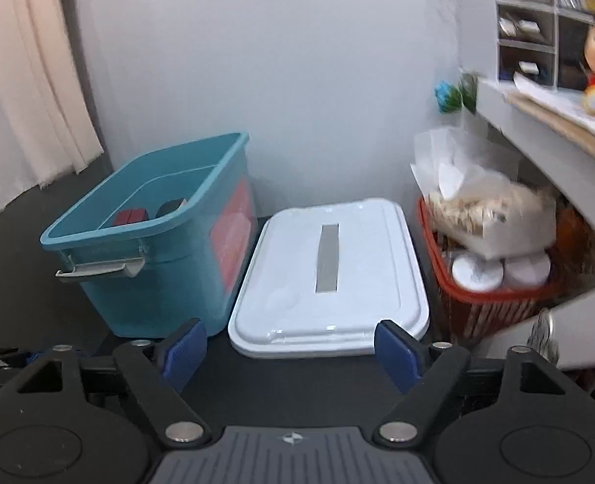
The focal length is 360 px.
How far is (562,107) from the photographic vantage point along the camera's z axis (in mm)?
196

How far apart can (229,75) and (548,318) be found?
20.91 inches

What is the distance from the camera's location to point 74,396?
0.061 meters

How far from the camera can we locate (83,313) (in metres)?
0.425

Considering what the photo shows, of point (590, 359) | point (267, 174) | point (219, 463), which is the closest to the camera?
point (219, 463)

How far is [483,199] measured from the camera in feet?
1.011

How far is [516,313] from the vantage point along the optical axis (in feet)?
1.019

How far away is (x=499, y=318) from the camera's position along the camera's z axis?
0.319 meters

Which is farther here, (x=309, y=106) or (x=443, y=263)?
(x=309, y=106)

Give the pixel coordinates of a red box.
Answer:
(134,216)

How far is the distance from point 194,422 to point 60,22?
2.021 ft

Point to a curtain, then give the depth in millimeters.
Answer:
(5,80), 333 millimeters

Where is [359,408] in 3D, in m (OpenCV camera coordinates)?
(0.051, 0.137, 0.274)

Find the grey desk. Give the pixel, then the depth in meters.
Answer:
(591, 183), 0.148 meters

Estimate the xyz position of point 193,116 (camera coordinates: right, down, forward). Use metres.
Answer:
(-0.176, -0.213, 0.572)

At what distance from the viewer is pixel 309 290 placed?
0.386 meters

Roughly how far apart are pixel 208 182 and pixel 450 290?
25.1cm

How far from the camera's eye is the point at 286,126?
0.557 meters

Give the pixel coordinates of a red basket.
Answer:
(485, 299)

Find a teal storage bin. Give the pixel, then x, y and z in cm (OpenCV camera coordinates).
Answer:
(161, 266), at (-12.5, 2.3, 31.8)

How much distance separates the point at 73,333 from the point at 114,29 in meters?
0.502

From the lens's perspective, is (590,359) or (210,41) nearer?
(590,359)
